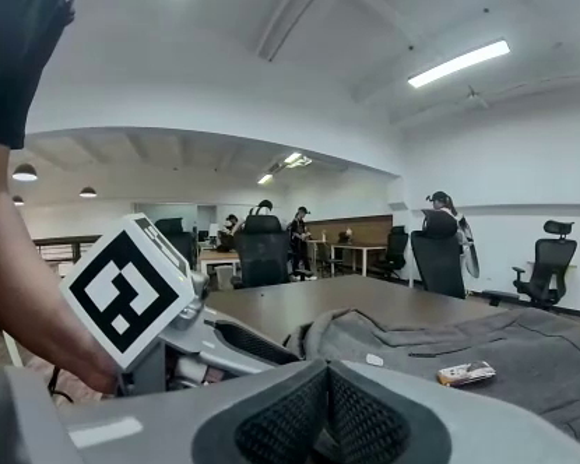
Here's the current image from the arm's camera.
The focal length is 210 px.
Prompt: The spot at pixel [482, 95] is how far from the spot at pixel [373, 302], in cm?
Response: 351.9

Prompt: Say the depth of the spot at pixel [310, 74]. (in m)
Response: 2.806

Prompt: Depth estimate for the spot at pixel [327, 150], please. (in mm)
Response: 2927

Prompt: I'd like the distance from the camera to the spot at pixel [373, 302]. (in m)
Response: 0.603

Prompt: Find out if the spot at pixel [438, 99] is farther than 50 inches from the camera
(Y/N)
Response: Y

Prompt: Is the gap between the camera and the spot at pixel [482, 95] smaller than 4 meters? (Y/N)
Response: Y

